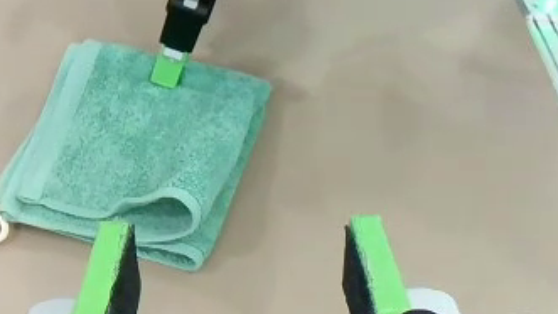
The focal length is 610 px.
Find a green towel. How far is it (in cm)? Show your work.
Location: (139, 152)
Edge pixels: (38, 123), (239, 178)
Size in the image = sqrt((239 - 38)^2 + (178 - 123)^2) = 208 px
Actual size: about 17.3 cm
Depth = focal length * actual size / size in the image = 610 * 17.3 / 208 = 50.7 cm
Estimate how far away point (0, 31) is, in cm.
56.2
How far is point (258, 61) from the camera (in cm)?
54.9
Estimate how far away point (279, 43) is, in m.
0.566
